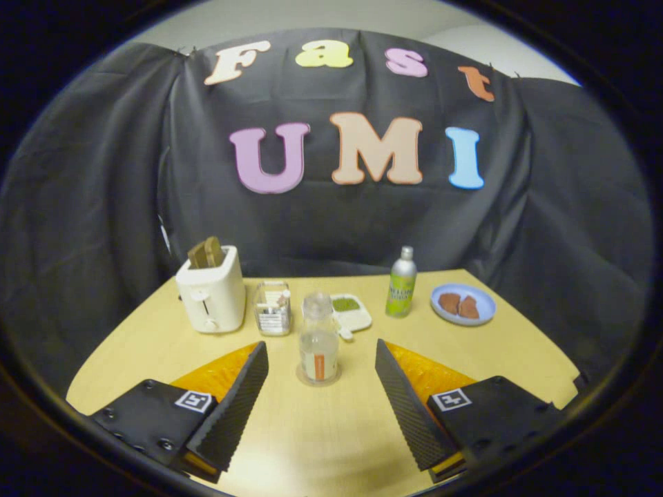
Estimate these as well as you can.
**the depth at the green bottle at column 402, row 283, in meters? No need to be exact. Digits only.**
0.48

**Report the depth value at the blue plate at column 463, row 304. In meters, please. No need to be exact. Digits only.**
0.52

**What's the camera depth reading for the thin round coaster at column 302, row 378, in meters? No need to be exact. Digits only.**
0.34

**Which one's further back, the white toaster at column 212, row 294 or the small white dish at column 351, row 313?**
small white dish

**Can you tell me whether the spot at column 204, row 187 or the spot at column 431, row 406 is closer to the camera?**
spot at column 431, row 406

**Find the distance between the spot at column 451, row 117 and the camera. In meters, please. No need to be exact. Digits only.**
0.70

